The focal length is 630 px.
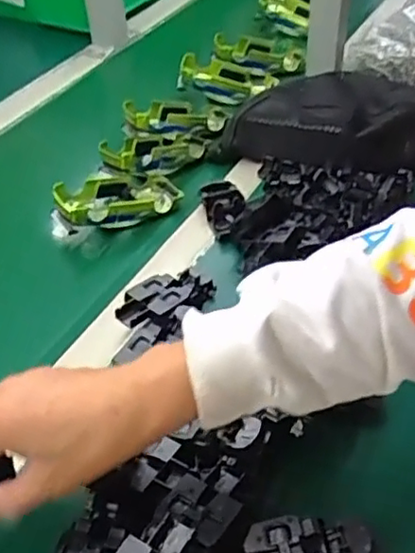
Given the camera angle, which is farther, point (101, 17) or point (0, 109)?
point (101, 17)

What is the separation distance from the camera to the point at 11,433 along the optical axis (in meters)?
0.348

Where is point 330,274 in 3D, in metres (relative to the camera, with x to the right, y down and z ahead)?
(0.069, 0.000, 0.351)

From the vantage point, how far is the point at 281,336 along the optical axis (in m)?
0.340

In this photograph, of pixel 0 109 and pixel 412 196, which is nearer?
pixel 412 196

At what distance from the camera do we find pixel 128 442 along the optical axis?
347 millimetres

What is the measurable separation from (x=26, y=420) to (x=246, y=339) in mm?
130

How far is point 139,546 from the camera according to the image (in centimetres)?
34.9

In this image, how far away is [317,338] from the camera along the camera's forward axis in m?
0.338

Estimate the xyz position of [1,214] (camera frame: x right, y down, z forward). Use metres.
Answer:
(-0.307, -0.088, 0.973)

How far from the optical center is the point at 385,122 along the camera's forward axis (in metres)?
0.703

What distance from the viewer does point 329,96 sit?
723 mm

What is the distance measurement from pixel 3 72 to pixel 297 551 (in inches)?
43.48

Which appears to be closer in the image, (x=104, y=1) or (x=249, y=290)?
(x=249, y=290)

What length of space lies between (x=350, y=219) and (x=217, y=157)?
0.194 m

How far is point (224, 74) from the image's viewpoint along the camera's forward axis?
0.869 metres

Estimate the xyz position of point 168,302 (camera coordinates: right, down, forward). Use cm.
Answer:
(-3.2, 2.5, 54.4)

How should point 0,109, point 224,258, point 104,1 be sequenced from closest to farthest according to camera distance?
point 224,258 → point 0,109 → point 104,1

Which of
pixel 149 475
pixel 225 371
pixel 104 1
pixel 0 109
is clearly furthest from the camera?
pixel 104 1

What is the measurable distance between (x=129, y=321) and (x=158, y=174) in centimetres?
23.7

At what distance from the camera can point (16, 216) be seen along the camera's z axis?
3.222 ft

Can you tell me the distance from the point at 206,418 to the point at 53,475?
91 millimetres

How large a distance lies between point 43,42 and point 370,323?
38.50 inches
